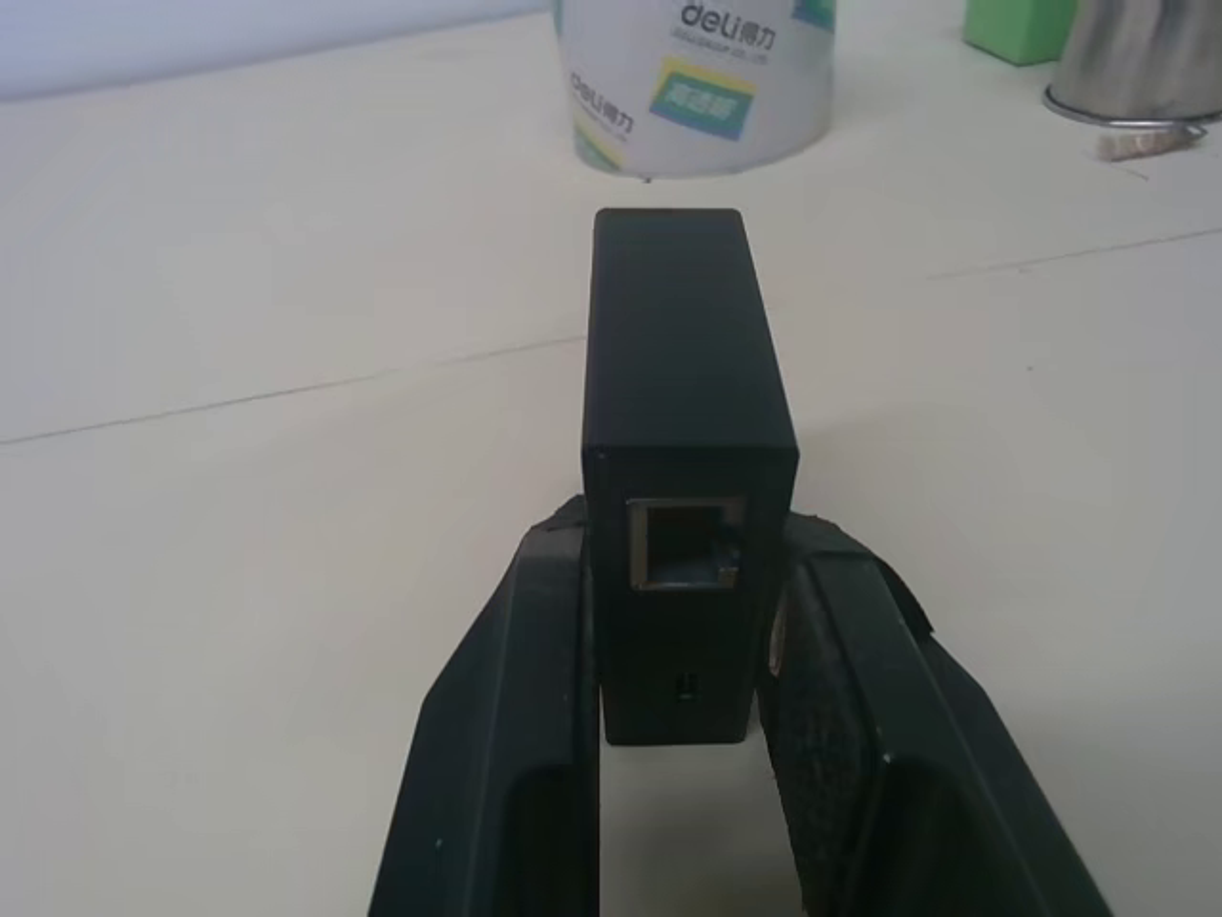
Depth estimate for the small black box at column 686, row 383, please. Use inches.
3 in

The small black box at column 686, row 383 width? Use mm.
20 mm

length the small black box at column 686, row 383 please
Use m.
0.07 m

